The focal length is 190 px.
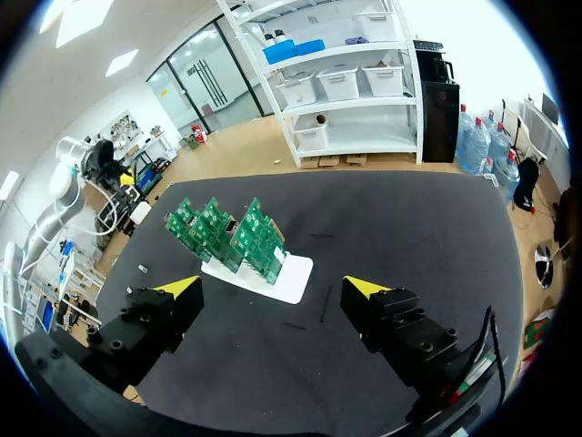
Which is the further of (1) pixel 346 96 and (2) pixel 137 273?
(1) pixel 346 96

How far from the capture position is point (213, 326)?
0.921 ft

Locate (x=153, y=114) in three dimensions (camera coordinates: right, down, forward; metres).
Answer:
(-2.945, -2.296, 3.342)

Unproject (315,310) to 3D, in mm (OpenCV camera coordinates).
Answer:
(51, 140, 245)

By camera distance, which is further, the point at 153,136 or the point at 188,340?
the point at 153,136

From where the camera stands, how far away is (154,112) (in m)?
3.362

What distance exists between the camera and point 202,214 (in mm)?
240

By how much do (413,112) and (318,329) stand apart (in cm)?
169.2

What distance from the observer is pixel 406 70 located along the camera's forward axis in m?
0.868

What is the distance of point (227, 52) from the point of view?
2.336m

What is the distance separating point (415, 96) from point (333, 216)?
1254mm

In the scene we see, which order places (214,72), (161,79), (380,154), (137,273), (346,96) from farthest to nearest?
(161,79) > (214,72) > (380,154) > (346,96) > (137,273)

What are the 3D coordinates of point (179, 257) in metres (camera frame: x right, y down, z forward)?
(-0.258, 0.115, 0.441)

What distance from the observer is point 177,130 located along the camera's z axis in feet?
13.330

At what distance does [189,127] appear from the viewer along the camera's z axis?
3.986 m

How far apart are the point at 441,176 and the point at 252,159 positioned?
85.67 inches

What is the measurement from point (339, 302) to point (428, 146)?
156.5cm

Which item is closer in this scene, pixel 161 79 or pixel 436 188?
pixel 436 188

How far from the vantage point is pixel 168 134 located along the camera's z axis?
3830 mm

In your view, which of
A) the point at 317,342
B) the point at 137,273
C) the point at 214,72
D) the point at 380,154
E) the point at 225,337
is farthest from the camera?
the point at 214,72

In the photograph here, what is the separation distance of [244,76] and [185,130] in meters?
2.259

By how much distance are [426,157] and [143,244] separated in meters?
1.911

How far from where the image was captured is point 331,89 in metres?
1.117
